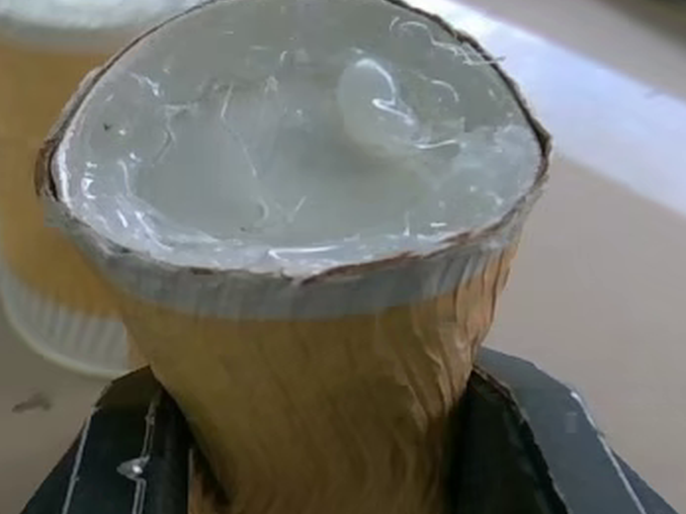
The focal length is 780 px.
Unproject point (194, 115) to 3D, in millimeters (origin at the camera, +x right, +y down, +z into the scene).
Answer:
(-17, -16, 87)

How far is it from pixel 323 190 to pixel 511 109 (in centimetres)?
2.3

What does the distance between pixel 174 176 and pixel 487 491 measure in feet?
0.147

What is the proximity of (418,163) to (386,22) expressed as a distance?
0.87 inches

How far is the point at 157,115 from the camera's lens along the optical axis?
0.284ft

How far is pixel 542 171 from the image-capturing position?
79mm

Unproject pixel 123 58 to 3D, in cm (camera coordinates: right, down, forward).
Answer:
(-2.6, -2.3, 9.0)

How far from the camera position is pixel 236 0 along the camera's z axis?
0.312ft

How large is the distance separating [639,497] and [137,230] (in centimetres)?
5.0

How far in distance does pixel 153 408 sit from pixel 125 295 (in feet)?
0.040

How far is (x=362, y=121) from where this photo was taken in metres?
0.085

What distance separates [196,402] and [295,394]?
0.011m

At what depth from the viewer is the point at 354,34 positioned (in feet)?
0.305

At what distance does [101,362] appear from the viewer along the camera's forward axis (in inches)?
7.02

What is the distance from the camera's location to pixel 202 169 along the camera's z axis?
0.268 ft

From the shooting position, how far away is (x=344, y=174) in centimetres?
8.1

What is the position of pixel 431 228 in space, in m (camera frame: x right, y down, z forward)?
(0.008, -0.003, 0.073)

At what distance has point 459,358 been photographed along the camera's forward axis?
0.079 metres
